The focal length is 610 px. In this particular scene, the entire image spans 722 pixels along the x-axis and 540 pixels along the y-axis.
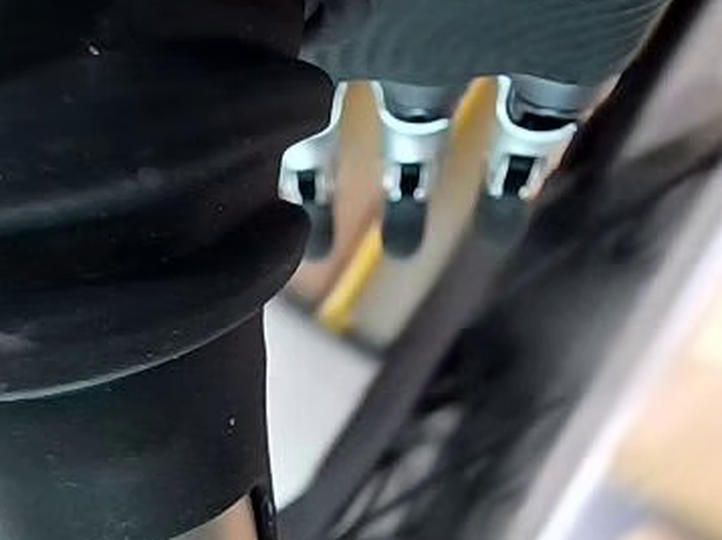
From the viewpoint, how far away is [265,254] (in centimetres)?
6.2

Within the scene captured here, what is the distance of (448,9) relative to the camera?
74 mm

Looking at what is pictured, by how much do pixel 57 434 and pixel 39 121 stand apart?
0.031 m

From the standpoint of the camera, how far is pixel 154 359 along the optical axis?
54 mm

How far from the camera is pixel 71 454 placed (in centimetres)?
5.9

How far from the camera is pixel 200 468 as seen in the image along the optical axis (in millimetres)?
65

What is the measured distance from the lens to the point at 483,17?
0.252 feet

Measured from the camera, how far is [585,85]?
0.100m

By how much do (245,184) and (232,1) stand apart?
1.6 cm

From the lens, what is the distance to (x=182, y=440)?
0.062 m

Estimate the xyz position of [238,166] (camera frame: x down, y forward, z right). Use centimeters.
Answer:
(-1.0, 5.7, -1.1)

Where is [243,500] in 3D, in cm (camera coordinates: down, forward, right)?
(2.8, 7.1, -1.4)

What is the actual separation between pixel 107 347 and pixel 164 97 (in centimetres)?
2.1

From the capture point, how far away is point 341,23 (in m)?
0.068

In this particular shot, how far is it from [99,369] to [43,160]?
0.060 feet

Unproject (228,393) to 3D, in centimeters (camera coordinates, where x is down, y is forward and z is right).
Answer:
(1.4, 6.6, -1.5)
